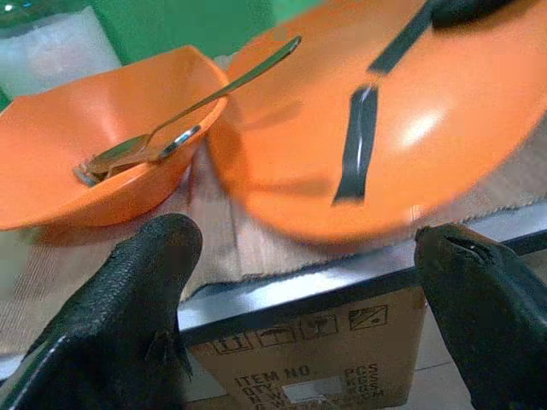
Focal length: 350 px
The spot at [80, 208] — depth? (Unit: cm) Around 15.8 cm
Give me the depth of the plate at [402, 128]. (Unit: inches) Around 7.7 in
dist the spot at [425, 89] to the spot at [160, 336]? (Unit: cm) Around 19.3 cm
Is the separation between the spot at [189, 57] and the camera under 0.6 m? Yes
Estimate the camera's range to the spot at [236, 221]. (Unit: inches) Around 7.8 in
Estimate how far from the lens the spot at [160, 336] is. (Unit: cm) Around 7.5 cm
